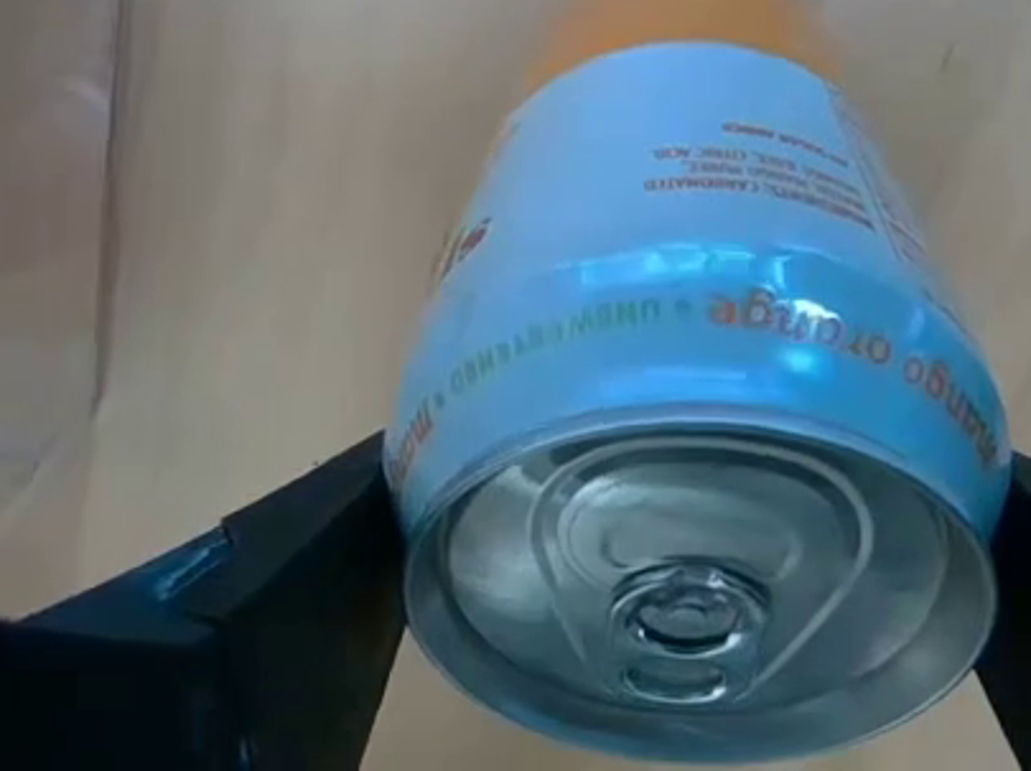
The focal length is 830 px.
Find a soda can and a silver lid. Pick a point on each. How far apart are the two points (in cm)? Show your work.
Soda can: pixel (701, 449), depth ≈ 7.5 cm
Silver lid: pixel (701, 594), depth ≈ 8.4 cm
Difference across the image ≈ 1.6 cm
Depth difference = 8.4 - 7.5 = 0.9 cm
Total distance = sqrt(difference across the image^2 + depth difference^2) = sqrt(1.6^2 + 0.9^2) = 1.8 cm
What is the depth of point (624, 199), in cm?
8.4
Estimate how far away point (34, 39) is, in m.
0.178
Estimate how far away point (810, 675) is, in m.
0.093
